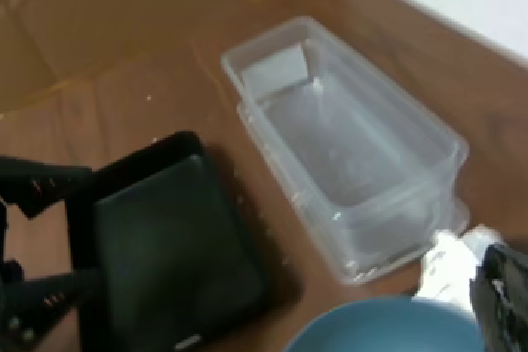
- Per the end effector's camera, does it need to go up or down to point at the light blue bowl located at [384, 331]?
- down
- The light blue bowl located at [384, 331] is on the left or the right of the end effector?
- right
- fingertips to the light blue bowl located at [384, 331], forward component along the tool axis only in millimeters?
- 205mm
